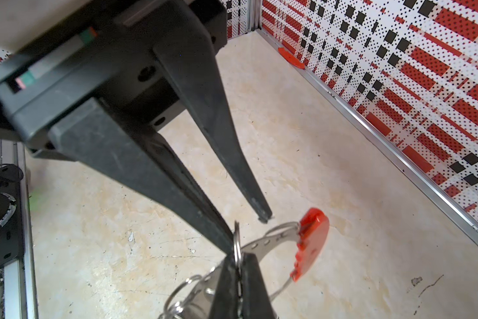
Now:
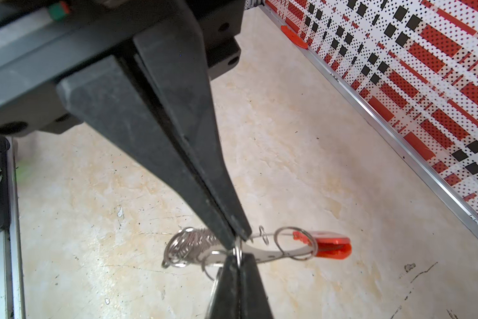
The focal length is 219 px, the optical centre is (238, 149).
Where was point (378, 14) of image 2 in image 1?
[370, 37]
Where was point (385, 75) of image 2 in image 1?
[380, 92]
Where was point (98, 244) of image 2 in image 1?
[110, 269]
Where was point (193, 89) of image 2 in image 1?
moved
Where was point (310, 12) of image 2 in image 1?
[305, 35]
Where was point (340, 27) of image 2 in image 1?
[334, 49]
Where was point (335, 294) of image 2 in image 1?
[344, 312]
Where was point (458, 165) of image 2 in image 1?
[456, 176]
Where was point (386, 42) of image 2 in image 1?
[378, 63]
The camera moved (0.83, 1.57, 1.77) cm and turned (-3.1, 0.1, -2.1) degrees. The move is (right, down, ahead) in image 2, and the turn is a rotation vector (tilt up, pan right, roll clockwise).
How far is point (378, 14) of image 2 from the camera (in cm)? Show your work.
Match in image 1: (370, 37)
Lens distortion: small, but non-square pixels can throw off triangulation
Depth by eye ~ 46.0 cm
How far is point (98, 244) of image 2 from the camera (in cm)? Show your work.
Match in image 1: (110, 269)
Lens distortion: small, but non-square pixels can throw off triangulation
Depth by eye ~ 36.6 cm
